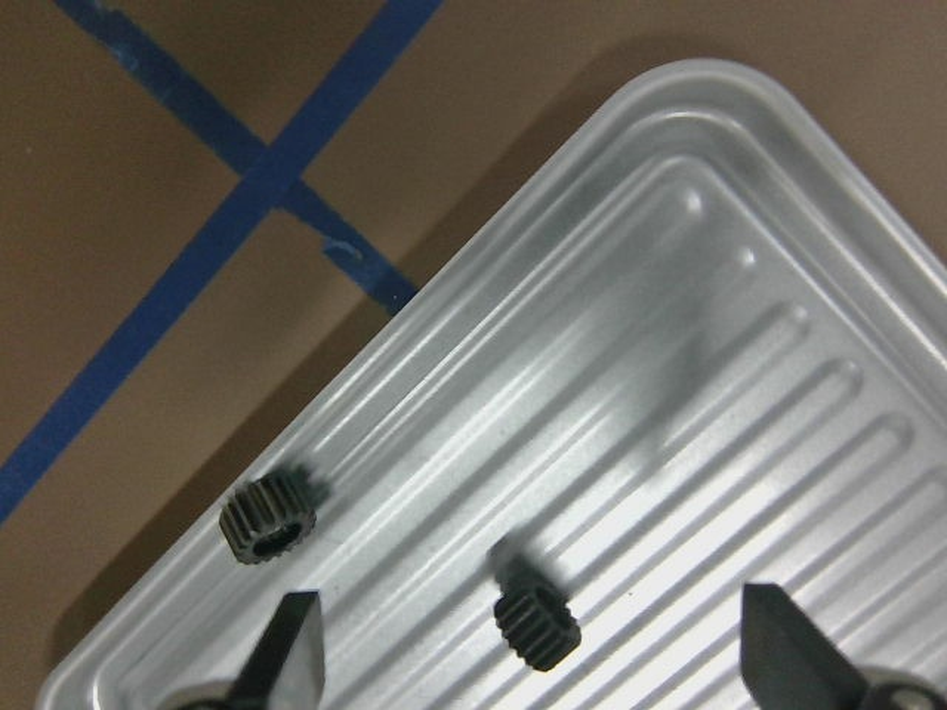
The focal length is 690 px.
Prompt: the fingertips are the origin. camera axes are x right, y down, z forward. where is the small black toothed bearing gear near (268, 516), in cm?
Response: (-6.2, -1.8, 0.7)

